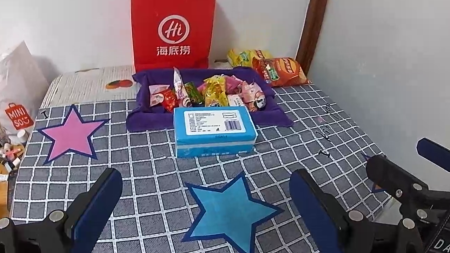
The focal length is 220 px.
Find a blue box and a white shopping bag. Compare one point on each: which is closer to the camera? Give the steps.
Blue box: at (204, 132), depth ≈ 39.8 cm
White shopping bag: at (25, 82), depth ≈ 47.1 cm
Comparison: 39.8 < 47.1
Closer: blue box
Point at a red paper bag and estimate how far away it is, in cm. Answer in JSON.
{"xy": [171, 16], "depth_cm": 52.6}
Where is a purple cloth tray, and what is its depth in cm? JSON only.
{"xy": [144, 117], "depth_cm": 44.9}
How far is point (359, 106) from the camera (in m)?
0.650
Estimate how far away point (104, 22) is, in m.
0.585
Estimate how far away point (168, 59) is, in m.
0.609
